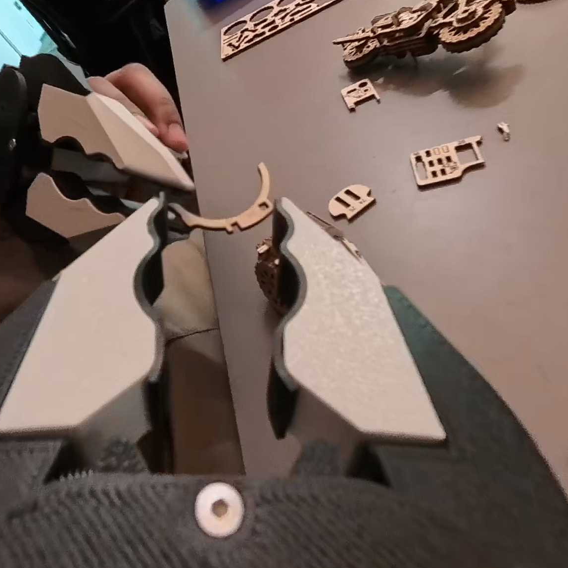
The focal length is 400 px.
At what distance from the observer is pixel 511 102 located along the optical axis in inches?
9.74

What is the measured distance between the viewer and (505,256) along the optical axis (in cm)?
20.1

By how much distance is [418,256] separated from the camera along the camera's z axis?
217 millimetres

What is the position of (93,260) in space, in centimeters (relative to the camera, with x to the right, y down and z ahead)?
(-4.7, -0.6, 9.3)

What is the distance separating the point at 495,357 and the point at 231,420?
0.548 feet

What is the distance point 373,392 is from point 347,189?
19.7 cm

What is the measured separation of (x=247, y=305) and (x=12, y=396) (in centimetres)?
17.7

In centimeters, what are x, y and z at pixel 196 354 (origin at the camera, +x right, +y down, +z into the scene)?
(-7.1, 5.3, 31.6)

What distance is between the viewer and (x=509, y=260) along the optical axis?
0.200 metres

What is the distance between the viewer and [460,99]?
0.264 metres

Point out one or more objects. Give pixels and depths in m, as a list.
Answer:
- tabletop (467, 273): 0.203 m

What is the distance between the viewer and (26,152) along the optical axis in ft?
0.590

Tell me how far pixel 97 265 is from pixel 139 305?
0.060 feet

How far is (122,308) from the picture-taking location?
0.082m

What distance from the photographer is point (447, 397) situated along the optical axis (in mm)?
76
